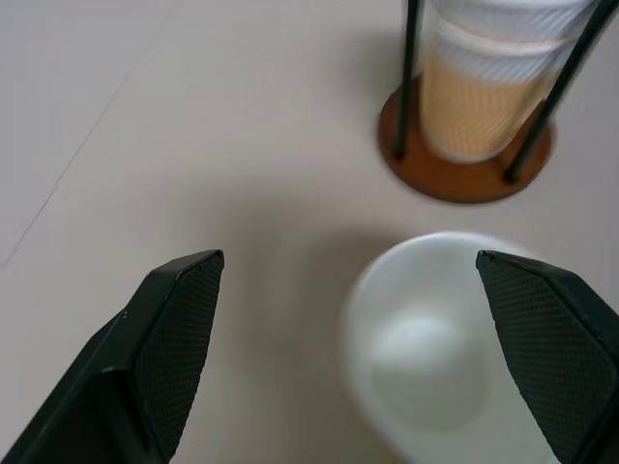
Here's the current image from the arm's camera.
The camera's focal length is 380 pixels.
Q1. Report the point-to-point distance between the surface at [508, 156] and the loose cup at [426, 359].
A1. Approx. 12.8 centimeters

Q2. What is the distance between the camera and the loose cup at [426, 359]?
A2. Approx. 18.3 centimeters

Q3. Need to know if the surface at [544, 104] is further from the camera than the surface at [508, 156].
A3. No

Q4. nearer the camera? the surface at [6, 225] or the surface at [551, 353]
A4. The surface at [551, 353]

